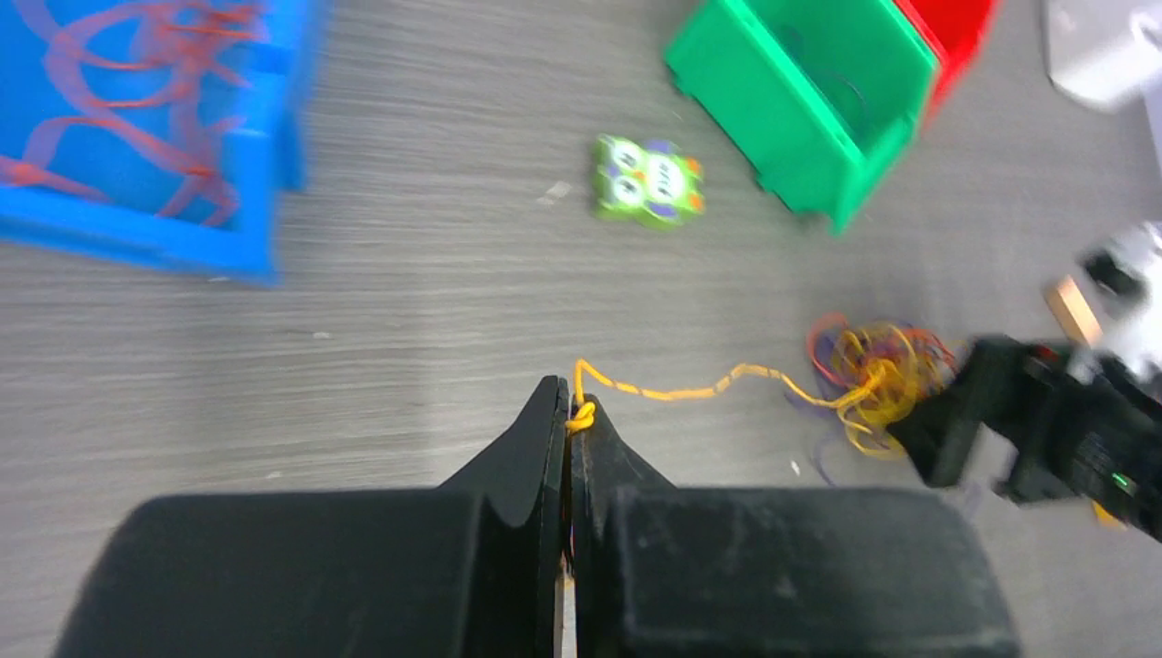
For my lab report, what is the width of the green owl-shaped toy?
0.070 meters.
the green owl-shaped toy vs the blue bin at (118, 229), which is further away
The green owl-shaped toy.
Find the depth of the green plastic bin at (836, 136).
0.359 meters.
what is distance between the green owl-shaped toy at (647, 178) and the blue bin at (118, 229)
0.271 meters.
